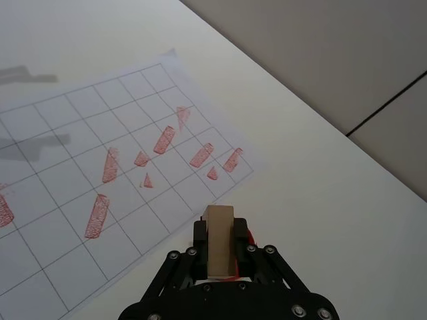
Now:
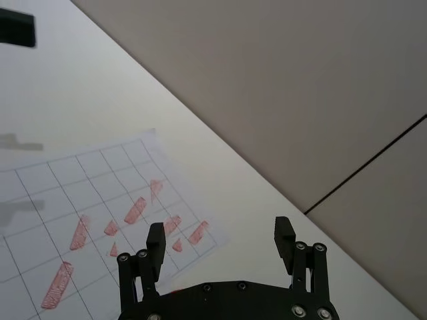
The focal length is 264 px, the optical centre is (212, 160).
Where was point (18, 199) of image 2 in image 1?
[42, 134]
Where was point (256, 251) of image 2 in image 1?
[295, 176]
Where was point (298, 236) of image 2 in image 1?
[340, 159]
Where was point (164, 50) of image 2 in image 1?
out of view
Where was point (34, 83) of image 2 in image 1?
[33, 5]
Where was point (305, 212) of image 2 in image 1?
[347, 134]
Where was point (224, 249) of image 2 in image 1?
[261, 175]
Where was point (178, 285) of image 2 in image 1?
hidden
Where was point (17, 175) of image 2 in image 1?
[36, 110]
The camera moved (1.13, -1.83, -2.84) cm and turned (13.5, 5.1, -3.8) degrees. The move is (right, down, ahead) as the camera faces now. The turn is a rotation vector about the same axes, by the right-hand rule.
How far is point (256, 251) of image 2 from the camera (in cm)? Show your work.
In image 1: (295, 176)
Lens distortion: small
With the camera's turn undone = (295, 176) rotated by (-13.5, -5.1, 3.8) degrees = (270, 244)
Disparity in x = 270 - 256 = 14 px
Pixels from centre = 270 - 212 = 58 px
Depth = (focal length · move right - pixels from centre · move ahead) / disparity = (264 · 1.13 - 58 · (-2.84)) / 14 = (298.32 - (-164.72)) / 14 = 463.04 / 14 = 33.1 cm
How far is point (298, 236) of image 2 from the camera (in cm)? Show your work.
In image 1: (340, 159)
Lens distortion: small
With the camera's turn undone = (340, 159) rotated by (-13.5, -5.1, 3.8) degrees = (313, 229)
Disparity in x = 313 - 298 = 15 px
Pixels from centre = 313 - 212 = 101 px
Depth = (focal length · move right - pixels from centre · move ahead) / disparity = (264 · 1.13 - 101 · (-2.84)) / 15 = (298.32 - (-286.84)) / 15 = 585.16 / 15 = 39.0 cm
